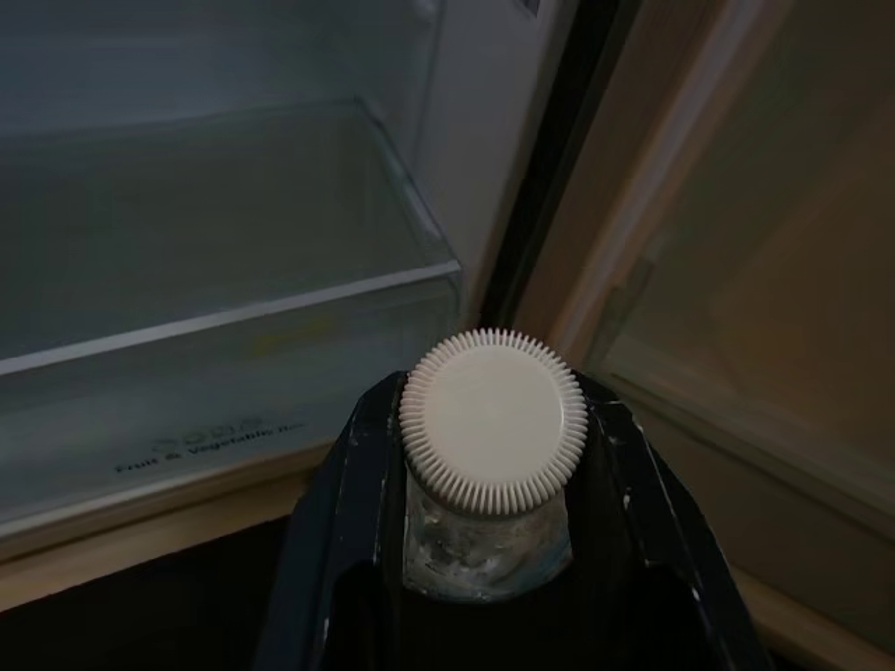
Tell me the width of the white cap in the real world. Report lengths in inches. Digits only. 1.1
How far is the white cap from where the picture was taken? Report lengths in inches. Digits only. 3.3
